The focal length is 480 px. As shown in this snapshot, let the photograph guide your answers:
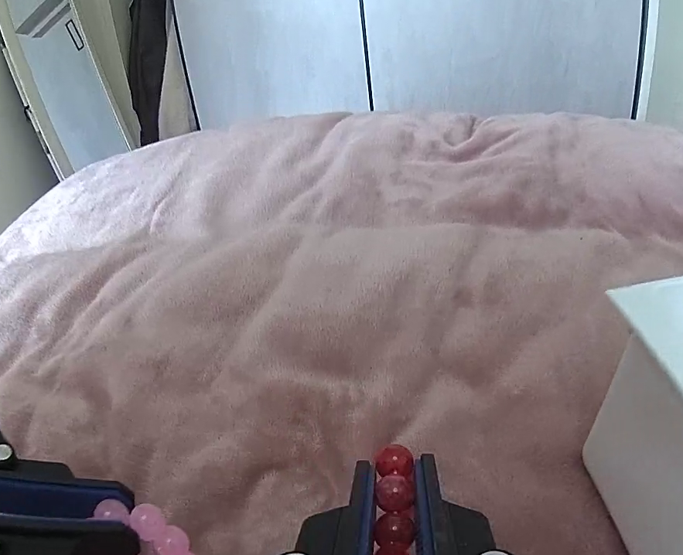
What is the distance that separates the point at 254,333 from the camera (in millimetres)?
275

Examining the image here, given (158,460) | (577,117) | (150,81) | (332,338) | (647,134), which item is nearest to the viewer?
(158,460)

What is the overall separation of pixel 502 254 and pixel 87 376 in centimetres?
27.4

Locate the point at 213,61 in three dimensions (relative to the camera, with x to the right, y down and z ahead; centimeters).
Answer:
(-47.5, -79.1, 155.5)

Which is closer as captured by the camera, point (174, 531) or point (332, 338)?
point (174, 531)

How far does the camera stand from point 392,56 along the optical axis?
4.744 ft

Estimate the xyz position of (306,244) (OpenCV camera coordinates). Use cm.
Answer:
(-2.5, -2.4, 33.7)

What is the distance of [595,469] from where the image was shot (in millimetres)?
173

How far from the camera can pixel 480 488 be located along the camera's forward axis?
18.3 centimetres

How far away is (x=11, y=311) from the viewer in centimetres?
31.9

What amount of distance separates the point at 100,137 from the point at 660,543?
6.464 ft

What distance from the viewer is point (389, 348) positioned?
0.831 feet

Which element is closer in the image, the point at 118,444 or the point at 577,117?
the point at 118,444

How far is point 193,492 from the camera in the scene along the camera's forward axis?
205 millimetres

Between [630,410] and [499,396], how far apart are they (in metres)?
0.08

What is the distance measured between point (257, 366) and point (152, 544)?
133 mm

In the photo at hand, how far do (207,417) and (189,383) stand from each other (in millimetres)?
27

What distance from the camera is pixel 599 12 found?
1196 millimetres

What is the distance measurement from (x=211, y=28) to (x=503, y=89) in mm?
1022

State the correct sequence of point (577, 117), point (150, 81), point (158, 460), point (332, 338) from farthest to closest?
1. point (150, 81)
2. point (577, 117)
3. point (332, 338)
4. point (158, 460)

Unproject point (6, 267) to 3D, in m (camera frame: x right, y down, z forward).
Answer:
(-0.348, -0.025, 0.403)

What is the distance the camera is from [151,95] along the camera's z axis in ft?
5.38

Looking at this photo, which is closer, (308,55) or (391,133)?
(391,133)
